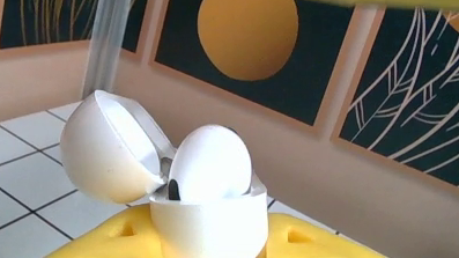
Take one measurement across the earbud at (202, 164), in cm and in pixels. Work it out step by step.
Physical size ≈ 1.4 cm
Opposite edges: (172, 164), (250, 164)
Apparent size = 250 - 172 = 78 px
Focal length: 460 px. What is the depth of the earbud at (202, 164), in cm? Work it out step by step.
Depth = focal length · physical size / apparent size = 460 · 1.4 / 78 = 8.3 cm
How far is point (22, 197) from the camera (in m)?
0.55
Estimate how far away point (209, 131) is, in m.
0.09
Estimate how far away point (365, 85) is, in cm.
67.8
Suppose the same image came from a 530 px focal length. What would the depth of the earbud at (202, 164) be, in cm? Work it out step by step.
Depth = focal length · physical size / apparent size = 530 · 1.4 / 78 = 9.5 cm
